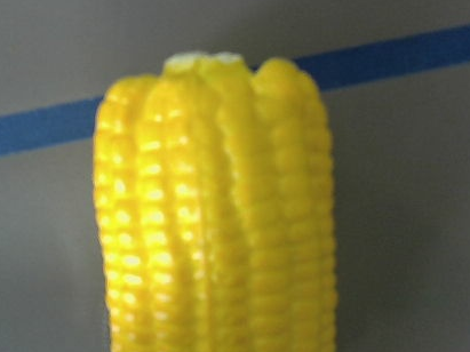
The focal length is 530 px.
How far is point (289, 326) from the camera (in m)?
0.103
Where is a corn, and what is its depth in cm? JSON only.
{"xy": [214, 160], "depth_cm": 9.5}
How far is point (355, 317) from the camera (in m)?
0.162
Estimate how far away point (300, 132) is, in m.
0.100
